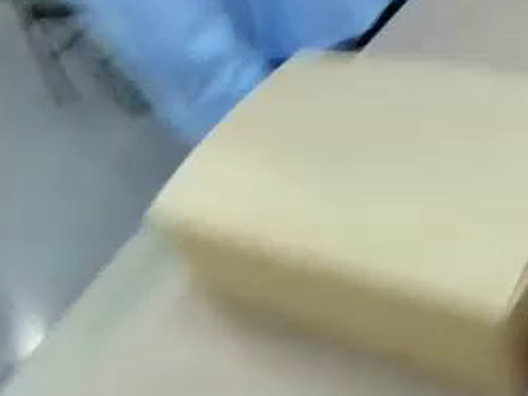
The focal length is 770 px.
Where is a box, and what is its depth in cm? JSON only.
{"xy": [412, 210], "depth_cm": 40.5}
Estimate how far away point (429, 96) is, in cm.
46.4
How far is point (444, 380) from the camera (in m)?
0.432
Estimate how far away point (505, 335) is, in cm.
36.0
